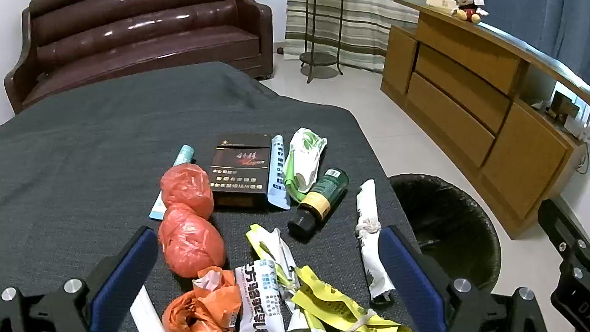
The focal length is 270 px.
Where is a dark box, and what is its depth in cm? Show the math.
Location: (238, 174)
Opposite edges: (210, 167), (268, 171)
Size in pixels = sqrt((268 - 210)**2 + (171 - 167)**2) = 58 px
Physical size ~ 5.0 cm
Distance from the camera = focal length * physical size / size in pixels = 270 * 5.0 / 58 = 23.3 cm
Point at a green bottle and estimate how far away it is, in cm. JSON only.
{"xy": [330, 186], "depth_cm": 21.2}
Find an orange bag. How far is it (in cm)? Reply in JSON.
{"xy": [199, 319], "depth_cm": 12.4}
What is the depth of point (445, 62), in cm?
101.6
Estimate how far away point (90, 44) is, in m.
1.466
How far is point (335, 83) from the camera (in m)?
1.759
